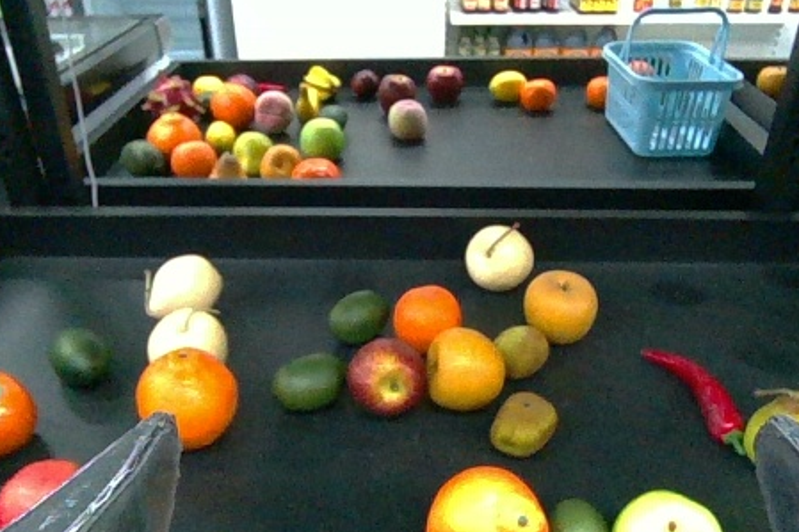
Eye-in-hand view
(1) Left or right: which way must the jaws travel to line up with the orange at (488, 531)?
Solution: Right.
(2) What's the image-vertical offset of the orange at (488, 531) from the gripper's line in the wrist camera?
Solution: 34.4 cm down.
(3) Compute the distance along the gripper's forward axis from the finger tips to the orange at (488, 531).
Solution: 27.9 cm.
